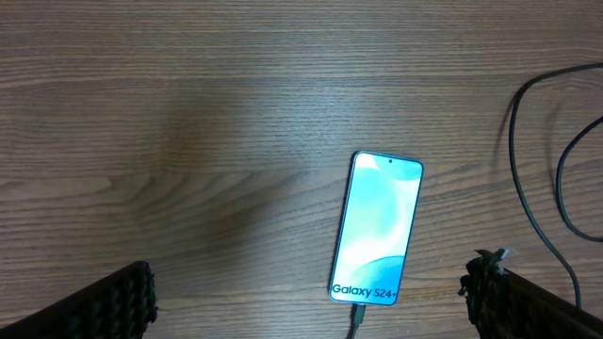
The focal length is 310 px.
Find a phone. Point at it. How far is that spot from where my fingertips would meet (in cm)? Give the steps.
Where the fingertips would meet: at (299, 278), depth ≈ 9.5 cm
Phone: at (386, 175), depth ≈ 31.0 cm
Ahead = object depth − fingertip depth = 31.0 − 9.5 = 21.5 cm
Right of the fingertips ≈ 8.6 cm
Down from the fingertips ≈ -2.8 cm
Straight-line distance = √(ahead² + right² + down²) = √(21.5² + 8.6² + (-2.8)²) = 23.3 cm
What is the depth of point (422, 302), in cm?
34.1
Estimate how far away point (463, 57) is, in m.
0.32
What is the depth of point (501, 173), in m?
0.34
